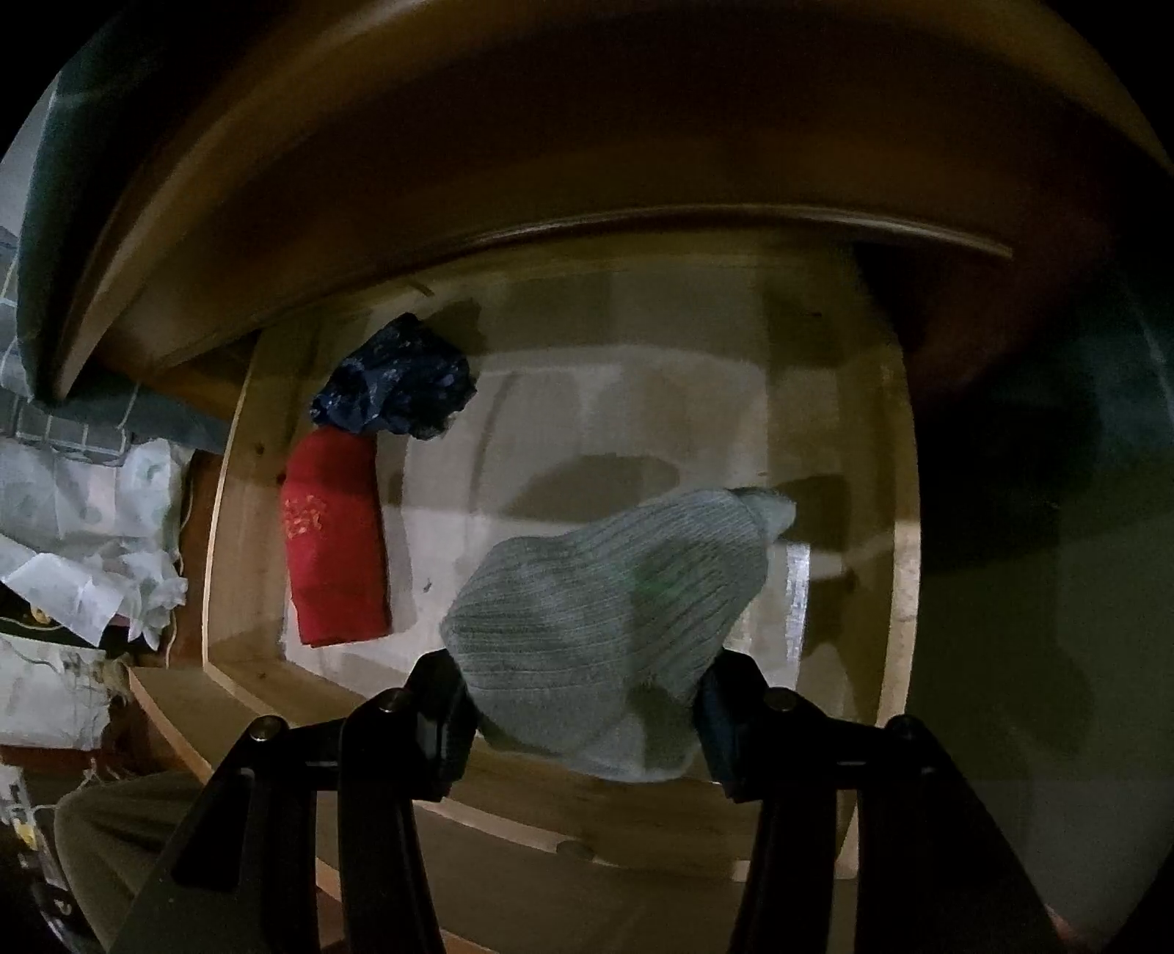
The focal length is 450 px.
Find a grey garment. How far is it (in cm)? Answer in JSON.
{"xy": [585, 637], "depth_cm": 8.8}
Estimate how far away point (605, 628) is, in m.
0.09
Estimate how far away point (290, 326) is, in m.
0.26
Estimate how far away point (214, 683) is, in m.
0.20
